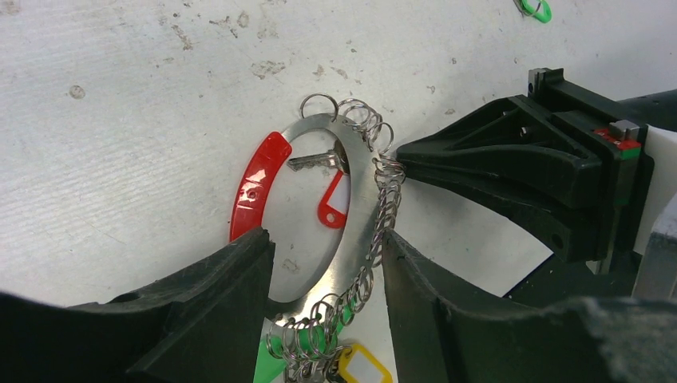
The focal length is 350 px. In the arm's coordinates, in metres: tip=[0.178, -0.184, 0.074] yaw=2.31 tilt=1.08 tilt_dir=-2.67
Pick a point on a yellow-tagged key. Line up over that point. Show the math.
Yellow-tagged key: pixel (360, 361)
Going straight down, the gripper lands at: (280, 236)
Error right in the picture ≈ 0.054 m
Error up in the picture ≈ -0.079 m
Picture right, in the arm's axes = (cos(yaw), sin(yaw)) = (cos(2.31), sin(2.31)) = (-0.674, 0.739)
Picture up, in the arm's axes = (-sin(yaw), cos(yaw)) = (-0.739, -0.674)
Move = error right × picture right + error up × picture up = 0.054 × (-0.674, 0.739) + (-0.079) × (-0.739, -0.674) = (0.022, 0.093) m
Target = tip + move = (0.178, -0.184) + (0.022, 0.093) = (0.200, -0.091) m
Distance to move = √(0.022² + 0.093²) = 0.096 m
Lined up before moving (within 0.02 m)? 0.096 ≥ 0.02, so no
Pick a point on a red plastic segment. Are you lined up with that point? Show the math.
Red plastic segment: pixel (274, 151)
Going straight down, the gripper lands at: (280, 236)
Error right in the picture ≈ -0.007 m
Error up in the picture ≈ 0.052 m
Picture right, in the arm's axes = (cos(yaw), sin(yaw)) = (cos(2.31), sin(2.31)) = (-0.674, 0.739)
Picture up, in the arm's axes = (-sin(yaw), cos(yaw)) = (-0.739, -0.674)
Move = error right × picture right + error up × picture up = -0.007 × (-0.674, 0.739) + 0.052 × (-0.739, -0.674) = (-0.034, -0.040) m
Target = tip + move = (0.178, -0.184) + (-0.034, -0.040) = (0.144, -0.224) m
Distance to move = √((-0.034)² + (-0.040)²) = 0.052 m
Lined up (within 0.02 m)? 0.052 ≥ 0.02, so no
